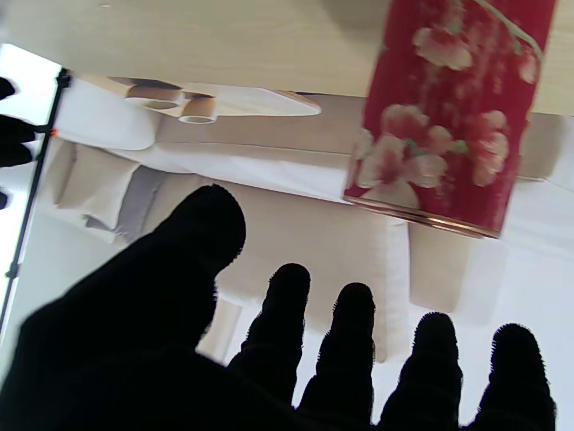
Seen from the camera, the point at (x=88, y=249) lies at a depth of 0.873 m.
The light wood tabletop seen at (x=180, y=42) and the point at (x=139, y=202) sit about 0.440 m from each other.
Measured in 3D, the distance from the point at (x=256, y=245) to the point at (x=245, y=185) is 0.124 m.
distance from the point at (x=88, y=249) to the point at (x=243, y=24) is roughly 0.754 m
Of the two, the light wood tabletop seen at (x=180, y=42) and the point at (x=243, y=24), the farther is the light wood tabletop seen at (x=180, y=42).
